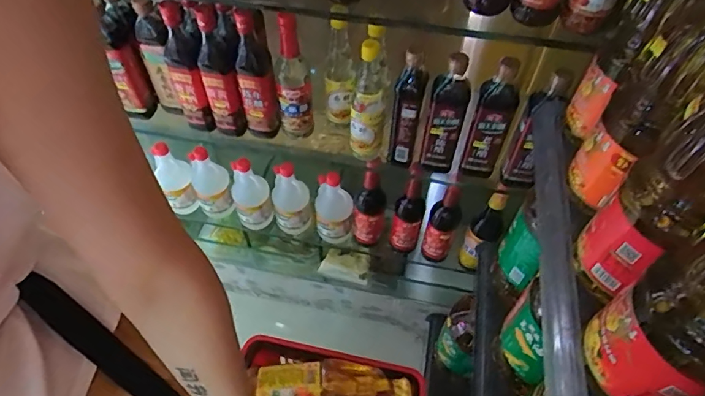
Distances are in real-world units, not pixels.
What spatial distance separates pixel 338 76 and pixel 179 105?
13.30 inches

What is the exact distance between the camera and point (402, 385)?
0.740 m

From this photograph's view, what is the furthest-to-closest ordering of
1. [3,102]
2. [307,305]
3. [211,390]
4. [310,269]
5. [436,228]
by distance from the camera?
1. [307,305]
2. [310,269]
3. [436,228]
4. [211,390]
5. [3,102]

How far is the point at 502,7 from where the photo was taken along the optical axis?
0.648 meters

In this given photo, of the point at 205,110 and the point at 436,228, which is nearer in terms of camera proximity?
the point at 205,110

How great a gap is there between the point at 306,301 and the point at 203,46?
976 millimetres

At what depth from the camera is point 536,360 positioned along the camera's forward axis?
0.677m

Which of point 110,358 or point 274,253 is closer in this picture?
point 110,358

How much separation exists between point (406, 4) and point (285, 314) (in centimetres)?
118.4

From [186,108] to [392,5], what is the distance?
449 mm

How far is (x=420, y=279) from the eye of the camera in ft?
4.134

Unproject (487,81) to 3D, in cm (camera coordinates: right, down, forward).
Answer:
(22.2, -19.1, 75.1)

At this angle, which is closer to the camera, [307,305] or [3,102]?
[3,102]

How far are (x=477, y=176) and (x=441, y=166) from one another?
0.079 metres

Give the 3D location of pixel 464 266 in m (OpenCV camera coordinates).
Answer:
(0.279, 0.170, 1.137)

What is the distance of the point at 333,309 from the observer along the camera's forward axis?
152.2 cm

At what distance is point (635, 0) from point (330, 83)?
51.4 centimetres

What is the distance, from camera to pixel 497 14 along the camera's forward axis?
25.53 inches

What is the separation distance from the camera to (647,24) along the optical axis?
20.41 inches

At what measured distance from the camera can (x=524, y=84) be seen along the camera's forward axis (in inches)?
28.20

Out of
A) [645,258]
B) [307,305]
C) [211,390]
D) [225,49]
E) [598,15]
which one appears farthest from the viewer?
[307,305]

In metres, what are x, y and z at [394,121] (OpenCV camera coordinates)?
(0.075, -0.137, 0.820)

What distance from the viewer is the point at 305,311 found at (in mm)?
1575
